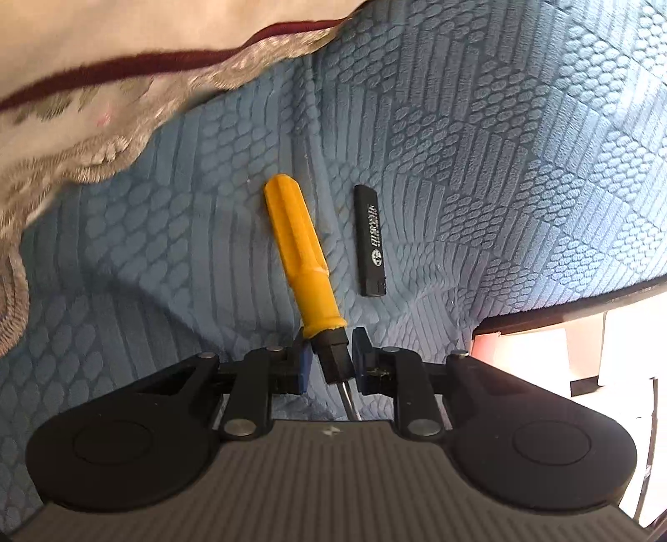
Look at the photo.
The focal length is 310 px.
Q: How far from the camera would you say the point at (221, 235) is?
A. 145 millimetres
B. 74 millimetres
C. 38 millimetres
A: A.
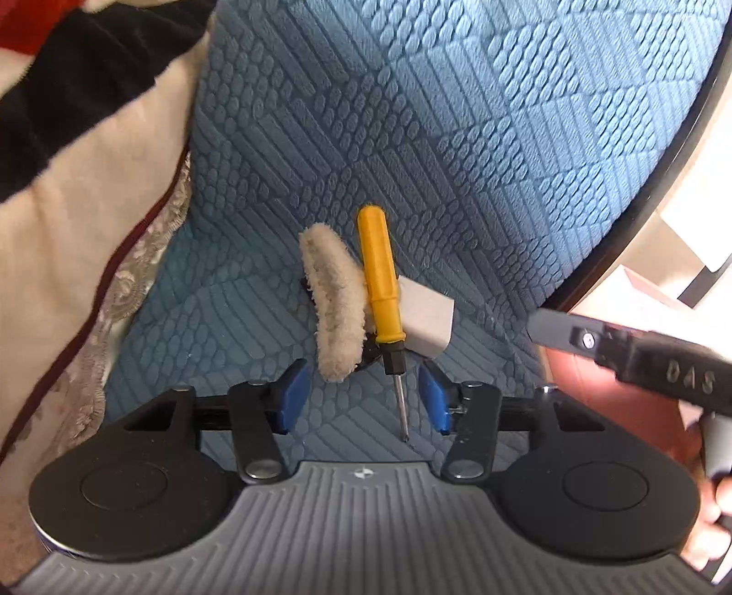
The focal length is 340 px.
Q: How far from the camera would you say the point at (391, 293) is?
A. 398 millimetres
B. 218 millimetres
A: B.
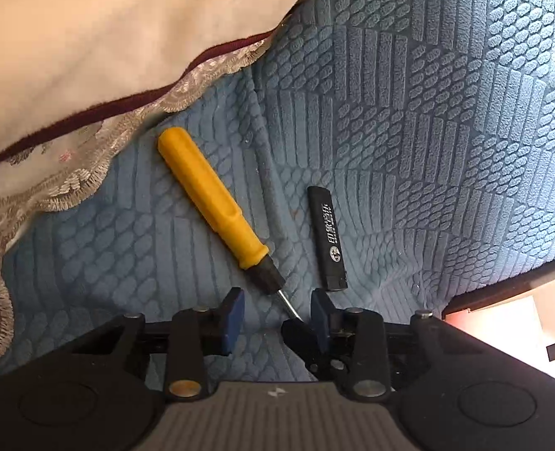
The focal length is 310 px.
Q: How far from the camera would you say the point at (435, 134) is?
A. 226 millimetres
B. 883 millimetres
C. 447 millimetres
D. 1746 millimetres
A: A.
